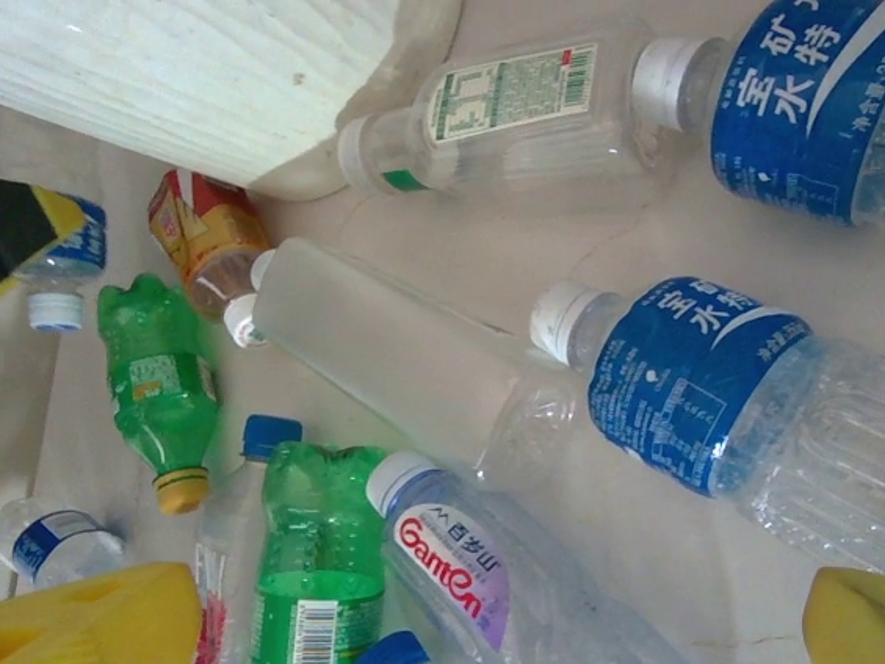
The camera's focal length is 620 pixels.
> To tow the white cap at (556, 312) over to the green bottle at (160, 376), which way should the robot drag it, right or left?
left
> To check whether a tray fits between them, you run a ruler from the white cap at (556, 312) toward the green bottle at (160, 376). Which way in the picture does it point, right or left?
left
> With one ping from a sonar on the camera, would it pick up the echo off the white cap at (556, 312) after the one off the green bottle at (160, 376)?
no
